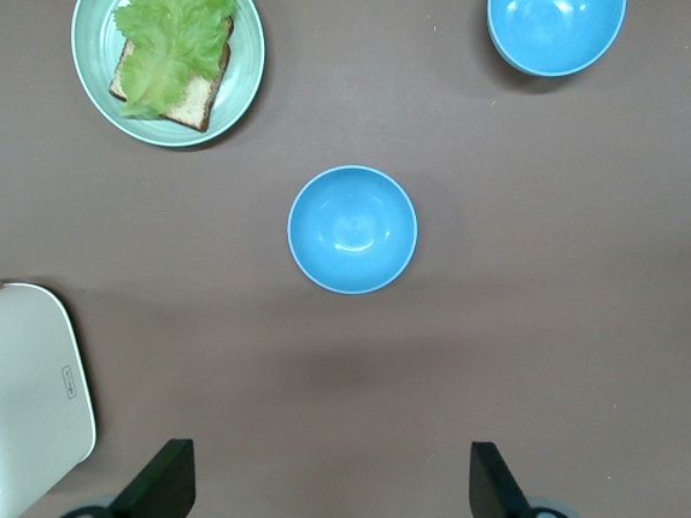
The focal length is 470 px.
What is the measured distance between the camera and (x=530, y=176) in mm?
522

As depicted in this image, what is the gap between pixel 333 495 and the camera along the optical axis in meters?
0.590

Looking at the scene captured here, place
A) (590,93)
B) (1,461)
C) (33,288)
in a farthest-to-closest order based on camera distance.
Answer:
(33,288)
(590,93)
(1,461)

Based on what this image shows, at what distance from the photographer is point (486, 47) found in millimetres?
505

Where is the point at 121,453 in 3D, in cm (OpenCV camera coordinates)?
(-28.5, 24.8, 59.4)

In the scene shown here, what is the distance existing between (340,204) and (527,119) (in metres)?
0.227

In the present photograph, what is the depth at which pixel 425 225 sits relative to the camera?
1.756 feet

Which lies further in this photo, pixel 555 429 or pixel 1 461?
pixel 555 429

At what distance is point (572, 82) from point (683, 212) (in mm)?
198

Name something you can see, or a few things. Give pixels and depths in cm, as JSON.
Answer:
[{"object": "toaster", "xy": [25, 396], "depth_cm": 46.5}]

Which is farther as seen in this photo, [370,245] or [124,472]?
[124,472]

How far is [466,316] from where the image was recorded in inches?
21.58

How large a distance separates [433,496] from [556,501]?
15.8 cm

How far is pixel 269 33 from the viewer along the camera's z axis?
1.686ft

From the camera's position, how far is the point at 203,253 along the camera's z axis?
0.551 meters

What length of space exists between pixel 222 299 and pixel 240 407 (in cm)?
13.9

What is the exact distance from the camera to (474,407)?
0.564 m

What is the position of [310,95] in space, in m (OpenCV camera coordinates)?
(-0.038, -0.179, 0.521)
